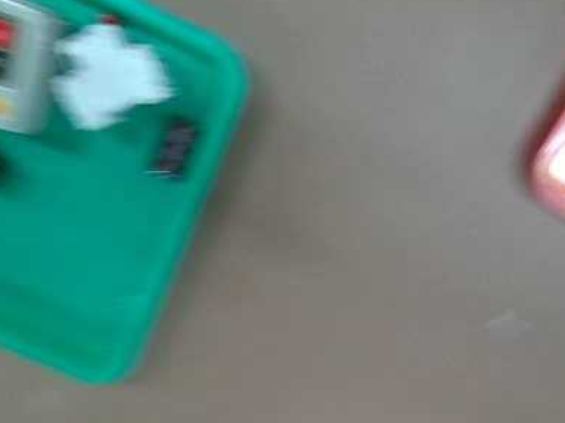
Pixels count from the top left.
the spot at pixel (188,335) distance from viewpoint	549 millimeters
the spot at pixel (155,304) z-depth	514 millimeters
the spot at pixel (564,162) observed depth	475 millimeters
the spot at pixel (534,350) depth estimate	515 millimeters
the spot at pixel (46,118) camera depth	516 millimeters
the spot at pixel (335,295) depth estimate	525 millimeters
